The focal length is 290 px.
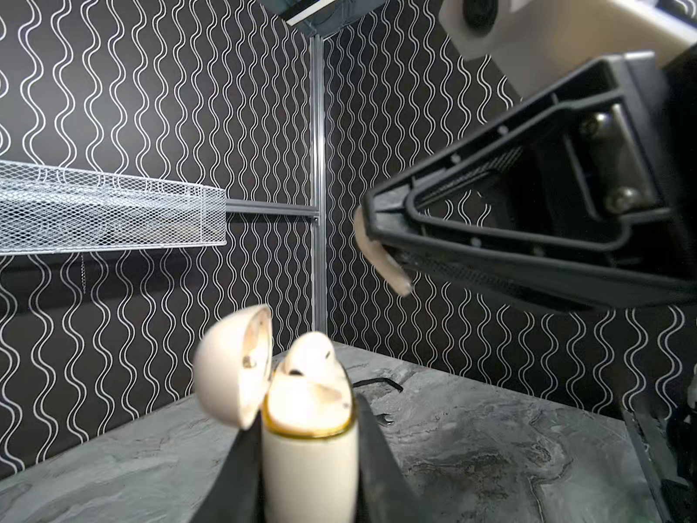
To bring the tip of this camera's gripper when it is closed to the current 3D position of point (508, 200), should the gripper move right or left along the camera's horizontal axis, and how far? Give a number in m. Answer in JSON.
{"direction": "right", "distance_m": 0.070}

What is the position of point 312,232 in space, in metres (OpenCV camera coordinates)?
(-0.134, -0.099, 1.030)

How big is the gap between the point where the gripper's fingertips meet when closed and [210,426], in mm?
543

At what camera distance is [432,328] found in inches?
33.05

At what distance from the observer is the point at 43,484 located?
1.227 ft

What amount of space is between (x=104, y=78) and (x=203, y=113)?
206mm

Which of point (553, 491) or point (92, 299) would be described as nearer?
point (553, 491)

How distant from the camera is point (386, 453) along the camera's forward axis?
7.4 cm

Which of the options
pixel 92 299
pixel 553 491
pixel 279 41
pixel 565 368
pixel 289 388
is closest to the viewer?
pixel 289 388

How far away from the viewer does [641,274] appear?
0.08 metres

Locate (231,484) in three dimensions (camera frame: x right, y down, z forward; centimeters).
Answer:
(-2.6, 4.5, 6.2)

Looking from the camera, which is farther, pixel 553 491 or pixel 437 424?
pixel 437 424

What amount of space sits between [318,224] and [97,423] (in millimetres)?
748

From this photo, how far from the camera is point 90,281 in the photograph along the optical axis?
1.595ft

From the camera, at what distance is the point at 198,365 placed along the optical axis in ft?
0.23

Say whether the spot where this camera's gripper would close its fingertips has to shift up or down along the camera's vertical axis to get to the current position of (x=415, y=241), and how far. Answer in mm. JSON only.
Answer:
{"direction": "up", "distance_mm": 52}

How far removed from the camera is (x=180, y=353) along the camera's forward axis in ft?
2.09

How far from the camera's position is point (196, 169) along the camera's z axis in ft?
2.14

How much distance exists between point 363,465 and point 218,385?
3.9 centimetres

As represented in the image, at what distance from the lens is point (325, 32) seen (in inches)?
38.19

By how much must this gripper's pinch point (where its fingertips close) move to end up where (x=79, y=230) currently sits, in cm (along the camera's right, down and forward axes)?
(-36.5, -8.7, 27.0)

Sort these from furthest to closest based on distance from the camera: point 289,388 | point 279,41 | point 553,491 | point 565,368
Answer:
point 279,41
point 565,368
point 553,491
point 289,388

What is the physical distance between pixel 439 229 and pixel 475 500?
1.522 ft

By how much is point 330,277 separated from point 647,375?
29.93 inches

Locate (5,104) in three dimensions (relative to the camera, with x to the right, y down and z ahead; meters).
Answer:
(-0.525, -0.224, 0.377)

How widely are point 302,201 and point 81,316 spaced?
26.30 inches
